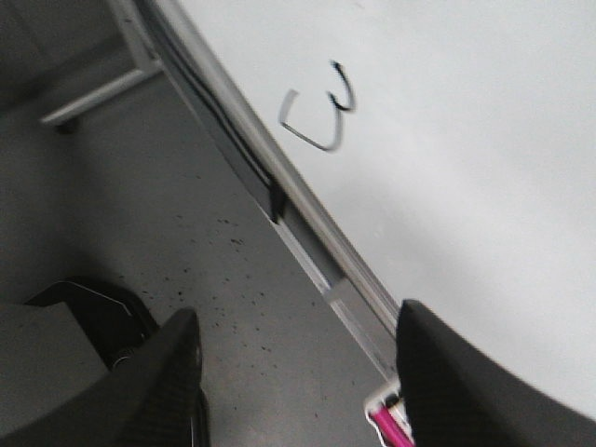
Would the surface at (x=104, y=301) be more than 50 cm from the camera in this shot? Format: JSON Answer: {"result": true}
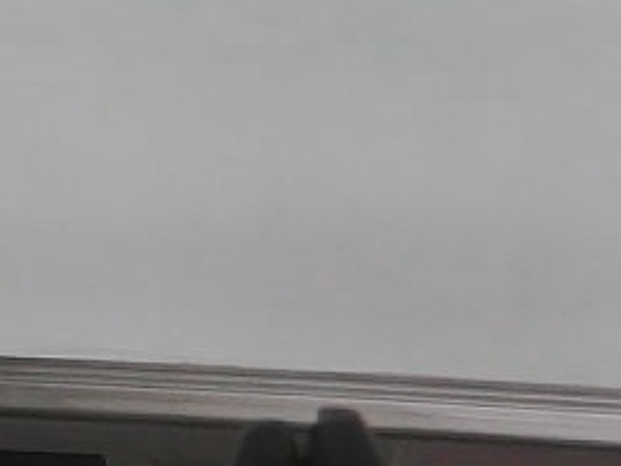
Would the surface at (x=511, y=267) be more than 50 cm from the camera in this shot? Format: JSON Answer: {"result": false}
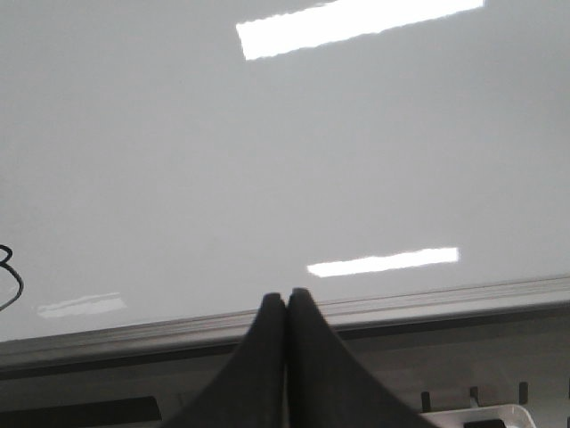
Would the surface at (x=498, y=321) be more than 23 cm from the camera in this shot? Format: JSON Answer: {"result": true}
